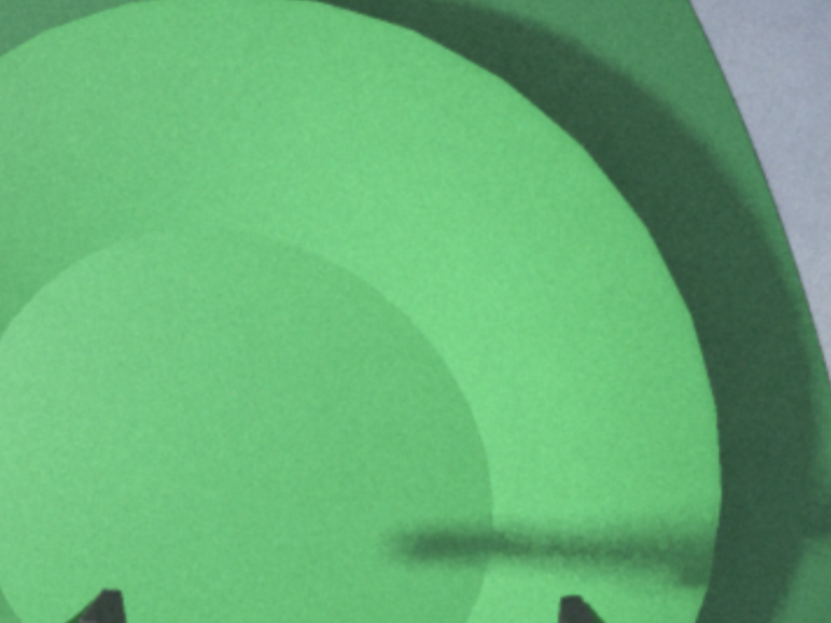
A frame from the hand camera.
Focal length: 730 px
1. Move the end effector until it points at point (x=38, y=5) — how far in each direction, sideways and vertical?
left: 8.6 cm and up: 14.9 cm
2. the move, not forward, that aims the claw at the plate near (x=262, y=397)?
left: 2.0 cm and up: 4.1 cm
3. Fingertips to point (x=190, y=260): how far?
9.3 cm
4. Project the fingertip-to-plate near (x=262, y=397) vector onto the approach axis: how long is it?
3.5 cm
